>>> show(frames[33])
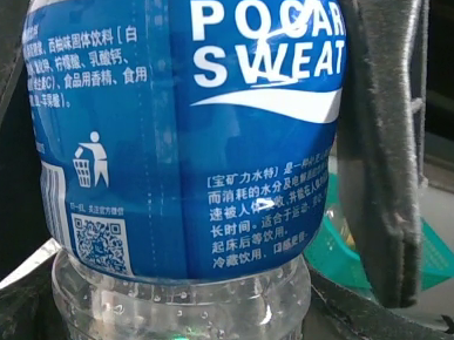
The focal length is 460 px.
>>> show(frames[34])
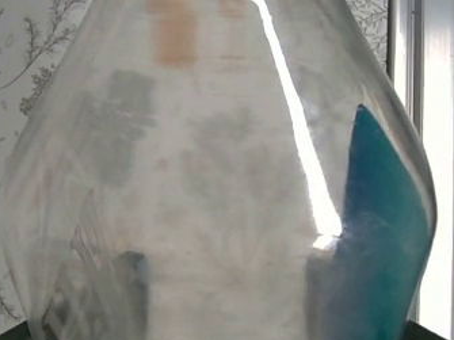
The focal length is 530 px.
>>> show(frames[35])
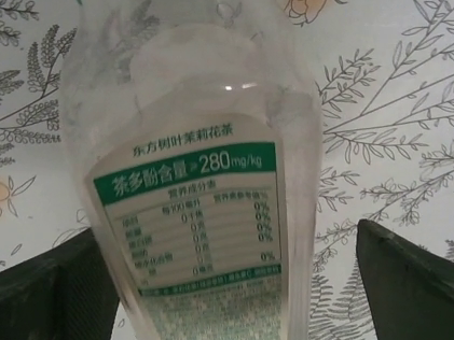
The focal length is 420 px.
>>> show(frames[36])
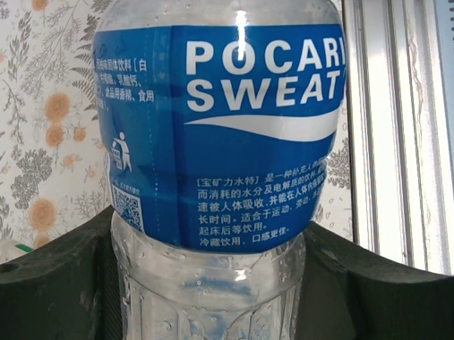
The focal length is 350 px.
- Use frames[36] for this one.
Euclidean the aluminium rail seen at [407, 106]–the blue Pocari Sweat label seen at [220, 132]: 14.4 in.
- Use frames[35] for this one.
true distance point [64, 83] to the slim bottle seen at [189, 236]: 2.9 in.
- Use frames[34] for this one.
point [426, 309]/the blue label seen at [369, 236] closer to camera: The blue label seen at [369, 236].
